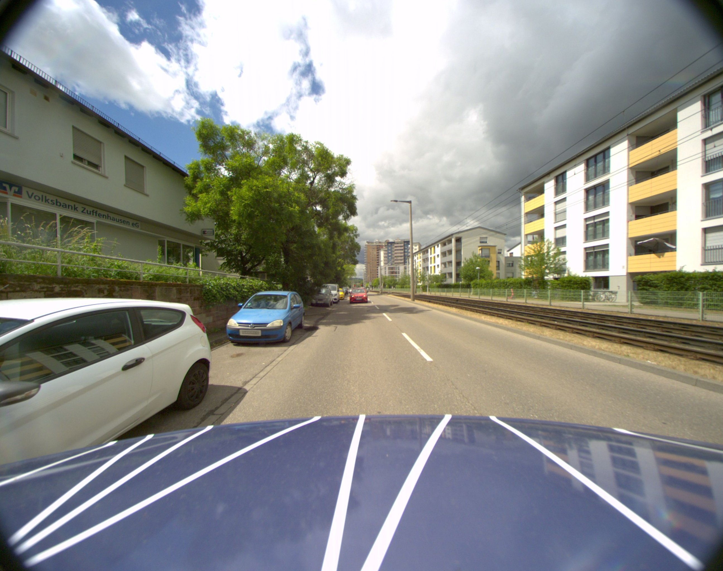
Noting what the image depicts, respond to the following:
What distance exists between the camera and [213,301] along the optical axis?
7.73 m

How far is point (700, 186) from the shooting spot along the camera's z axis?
51.5 feet

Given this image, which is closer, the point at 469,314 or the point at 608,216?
the point at 469,314

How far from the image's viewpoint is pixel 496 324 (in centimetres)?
1005

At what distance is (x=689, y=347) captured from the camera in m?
6.63

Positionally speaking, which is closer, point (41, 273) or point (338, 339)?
point (41, 273)

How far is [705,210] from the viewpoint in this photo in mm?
15587

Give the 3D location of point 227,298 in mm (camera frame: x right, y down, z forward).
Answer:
(-4527, 331, 8509)

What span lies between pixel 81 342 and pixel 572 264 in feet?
107

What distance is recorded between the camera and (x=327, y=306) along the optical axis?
70.9 ft

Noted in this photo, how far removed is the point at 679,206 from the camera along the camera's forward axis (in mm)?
16715

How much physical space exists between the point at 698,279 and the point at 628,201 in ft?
30.5

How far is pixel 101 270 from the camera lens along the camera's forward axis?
4.93m

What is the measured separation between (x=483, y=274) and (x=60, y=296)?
48141 mm

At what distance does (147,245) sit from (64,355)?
1403 centimetres

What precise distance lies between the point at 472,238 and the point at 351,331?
186ft

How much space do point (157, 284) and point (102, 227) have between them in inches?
307

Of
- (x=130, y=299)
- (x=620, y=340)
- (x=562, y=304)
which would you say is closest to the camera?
(x=130, y=299)

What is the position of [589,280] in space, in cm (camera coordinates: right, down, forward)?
(1811, -62, 2027)

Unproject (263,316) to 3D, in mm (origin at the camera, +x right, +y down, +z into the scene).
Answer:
(-2805, 805, 7151)

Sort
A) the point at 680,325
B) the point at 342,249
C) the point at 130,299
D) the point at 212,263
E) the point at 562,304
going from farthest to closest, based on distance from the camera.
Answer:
1. the point at 342,249
2. the point at 212,263
3. the point at 562,304
4. the point at 680,325
5. the point at 130,299

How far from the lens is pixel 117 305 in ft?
16.1

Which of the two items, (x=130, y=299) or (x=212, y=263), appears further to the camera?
(x=212, y=263)
